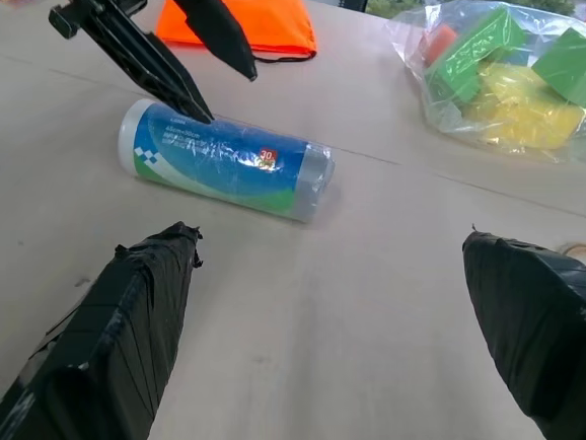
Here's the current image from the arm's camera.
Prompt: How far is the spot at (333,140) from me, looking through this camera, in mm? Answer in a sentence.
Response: Its depth is about 359 mm.

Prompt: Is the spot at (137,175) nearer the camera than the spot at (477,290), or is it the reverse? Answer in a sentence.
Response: The closer one is the spot at (477,290).

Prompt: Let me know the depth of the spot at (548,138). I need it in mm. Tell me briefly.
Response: Roughly 344 mm.

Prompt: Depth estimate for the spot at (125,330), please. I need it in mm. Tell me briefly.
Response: 61 mm, roughly.

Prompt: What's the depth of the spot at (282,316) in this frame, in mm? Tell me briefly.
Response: Roughly 225 mm from the viewpoint.

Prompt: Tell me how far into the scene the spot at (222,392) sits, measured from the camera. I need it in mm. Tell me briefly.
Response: 191 mm, roughly.

